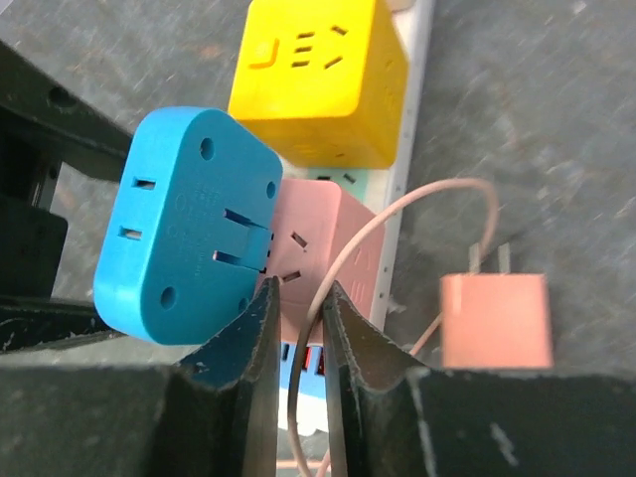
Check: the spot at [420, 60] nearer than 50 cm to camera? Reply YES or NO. YES
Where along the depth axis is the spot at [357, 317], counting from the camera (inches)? roughly 4.2 in
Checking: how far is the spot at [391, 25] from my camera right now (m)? roughly 0.185 m
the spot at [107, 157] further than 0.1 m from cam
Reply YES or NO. YES
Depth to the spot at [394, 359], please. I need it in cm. roughly 8.1 cm
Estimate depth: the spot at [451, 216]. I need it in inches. roughly 8.4 in
